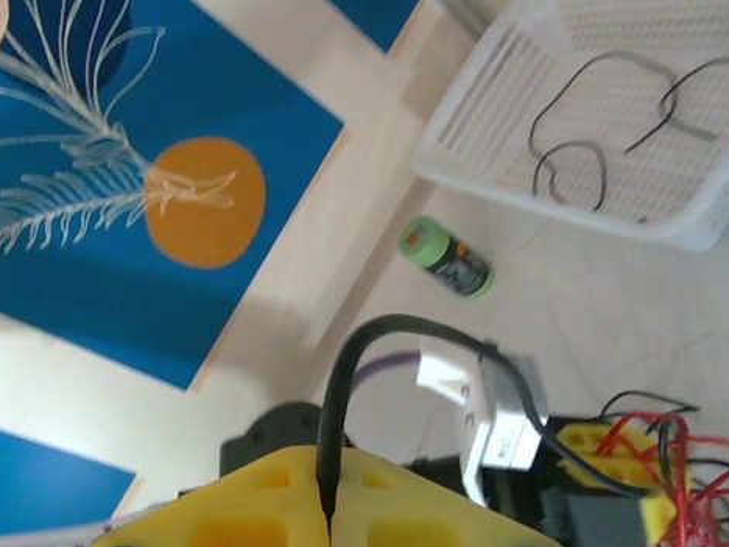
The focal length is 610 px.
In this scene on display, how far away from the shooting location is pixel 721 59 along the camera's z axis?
597 mm

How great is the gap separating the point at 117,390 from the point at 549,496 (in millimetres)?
591

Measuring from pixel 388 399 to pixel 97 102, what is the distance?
467 mm

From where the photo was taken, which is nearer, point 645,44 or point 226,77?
point 645,44

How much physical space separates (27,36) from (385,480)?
2.226 feet

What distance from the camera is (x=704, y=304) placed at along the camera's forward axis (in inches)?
20.32

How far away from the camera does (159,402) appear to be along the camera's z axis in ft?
2.538

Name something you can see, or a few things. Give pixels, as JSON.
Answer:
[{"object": "single black cable", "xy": [369, 340]}]

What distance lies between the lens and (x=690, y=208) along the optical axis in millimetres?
447

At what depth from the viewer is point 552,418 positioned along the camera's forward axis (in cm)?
34.2

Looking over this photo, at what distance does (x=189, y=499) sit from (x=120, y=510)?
2.687ft

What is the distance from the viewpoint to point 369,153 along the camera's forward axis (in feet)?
2.787

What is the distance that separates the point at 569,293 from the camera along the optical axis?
611mm

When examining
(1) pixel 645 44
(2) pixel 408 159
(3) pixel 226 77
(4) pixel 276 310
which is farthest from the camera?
(2) pixel 408 159

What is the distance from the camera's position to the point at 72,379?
2.315ft

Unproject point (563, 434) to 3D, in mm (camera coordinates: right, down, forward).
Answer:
(105, 85, 333)

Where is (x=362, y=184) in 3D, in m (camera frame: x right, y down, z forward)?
(-0.004, -0.124, 0.856)

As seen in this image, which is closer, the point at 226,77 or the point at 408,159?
the point at 226,77
